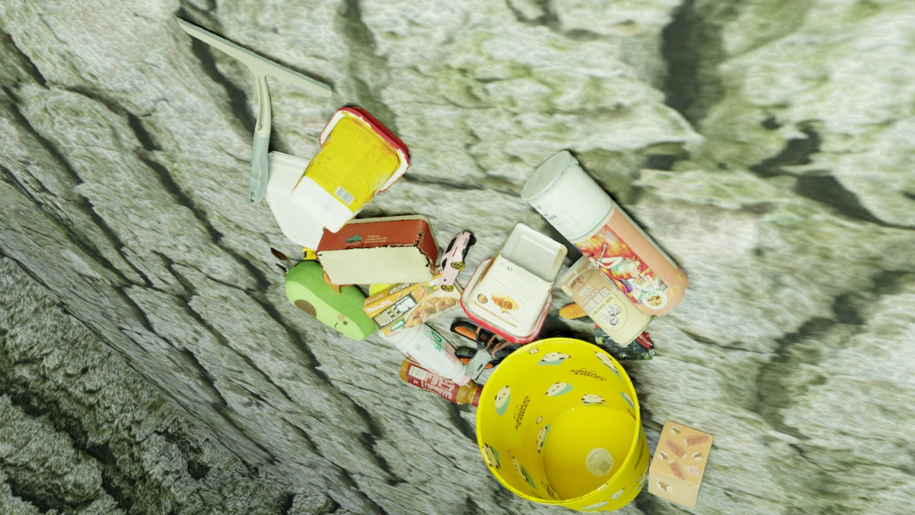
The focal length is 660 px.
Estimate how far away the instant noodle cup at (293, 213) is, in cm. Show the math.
Opposite edges: (281, 152), (302, 247)
Real span across the line of sight ≈ 15.2 cm
Span in pixels = sqrt((302 - 281)^2 + (247 - 152)^2) = 97 px
Distance = focal length * real span / span in pixels = 660 * 15.2 / 97 = 103.4 cm
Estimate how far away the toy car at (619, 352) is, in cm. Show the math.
Opposite edges: (595, 340), (653, 348)
Real span across the line of sight ≈ 8.1 cm
Span in pixels = sqrt((653 - 595)^2 + (348 - 340)^2) = 59 px
Distance = focal length * real span / span in pixels = 660 * 8.1 / 59 = 90.6 cm
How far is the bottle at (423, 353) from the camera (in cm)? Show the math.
Opposite edges: (400, 330), (468, 383)
Real span across the line of sight ≈ 15.8 cm
Span in pixels = sqrt((468 - 400)^2 + (383 - 330)^2) = 86 px
Distance = focal length * real span / span in pixels = 660 * 15.8 / 86 = 121.3 cm
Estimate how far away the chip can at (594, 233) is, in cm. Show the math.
Opposite edges: (538, 168), (676, 305)
Real span across the line of sight ≈ 22.2 cm
Span in pixels = sqrt((676 - 538)^2 + (305 - 168)^2) = 194 px
Distance = focal length * real span / span in pixels = 660 * 22.2 / 194 = 75.5 cm
